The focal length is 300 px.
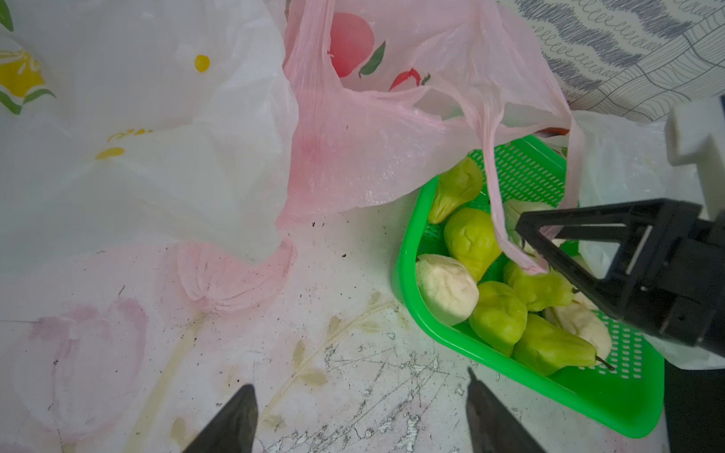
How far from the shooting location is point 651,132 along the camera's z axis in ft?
1.327

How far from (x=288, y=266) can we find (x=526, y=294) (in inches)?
11.62

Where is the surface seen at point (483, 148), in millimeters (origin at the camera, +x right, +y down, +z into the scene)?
(92, -55, 227)

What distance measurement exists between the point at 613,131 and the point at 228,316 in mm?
511

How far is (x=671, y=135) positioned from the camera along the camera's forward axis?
19.6 centimetres

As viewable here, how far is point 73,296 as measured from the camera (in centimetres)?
25.0

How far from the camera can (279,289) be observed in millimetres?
311

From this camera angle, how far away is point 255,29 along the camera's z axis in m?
0.122

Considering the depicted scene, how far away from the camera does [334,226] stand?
35.0 centimetres

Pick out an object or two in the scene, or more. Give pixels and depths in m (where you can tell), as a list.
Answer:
- pears (472, 242): 0.344 m
- pink bag (380, 158)
- green perforated basket (600, 386): 0.390 m

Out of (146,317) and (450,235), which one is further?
(450,235)

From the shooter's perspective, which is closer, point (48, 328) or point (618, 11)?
point (48, 328)

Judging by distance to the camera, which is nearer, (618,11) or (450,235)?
(450,235)

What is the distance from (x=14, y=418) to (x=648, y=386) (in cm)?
62.7

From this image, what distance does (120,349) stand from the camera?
0.253 meters

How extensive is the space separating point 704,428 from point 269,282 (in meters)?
0.668

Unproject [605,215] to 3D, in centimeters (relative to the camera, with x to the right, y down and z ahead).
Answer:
(15.6, -0.6, 19.2)

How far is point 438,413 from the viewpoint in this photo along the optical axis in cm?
34.4
